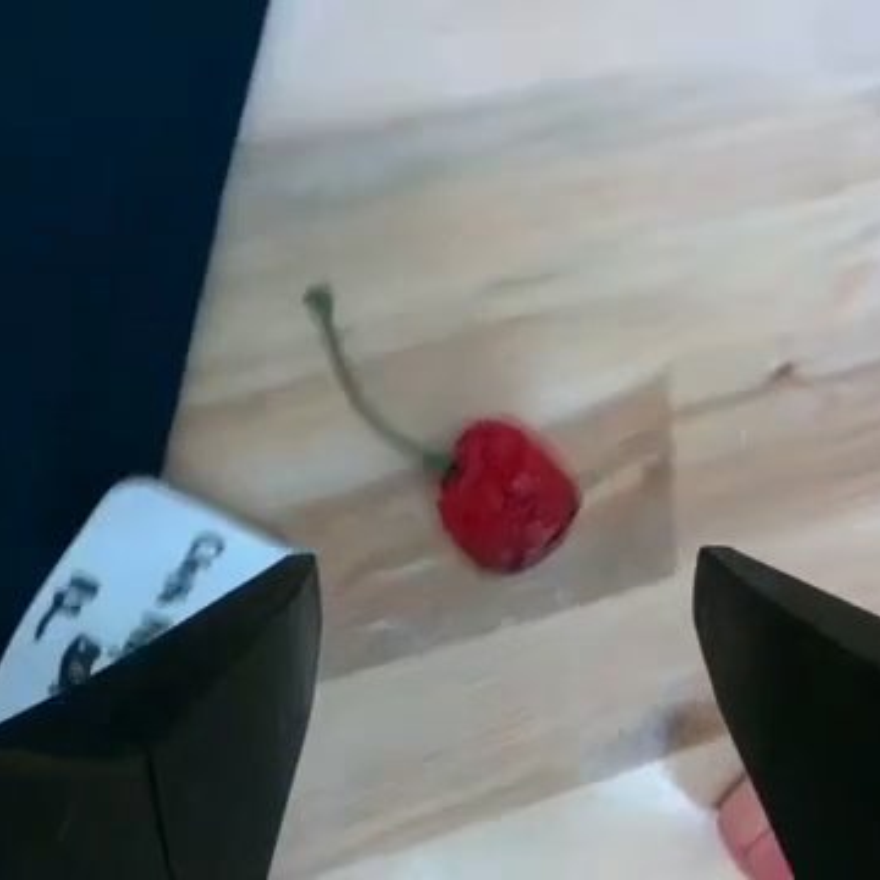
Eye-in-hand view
(1) Filling the blank in 'the white tag at (118, 612) is to the ___ of the red cherry at (509, 495)', which word makes it false, left or right? Return JSON.
Solution: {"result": "right"}
(2) Reading this photo right to left, which comes first, the red cherry at (509, 495) or the white tag at (118, 612)? Return JSON.
Solution: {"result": "the red cherry"}
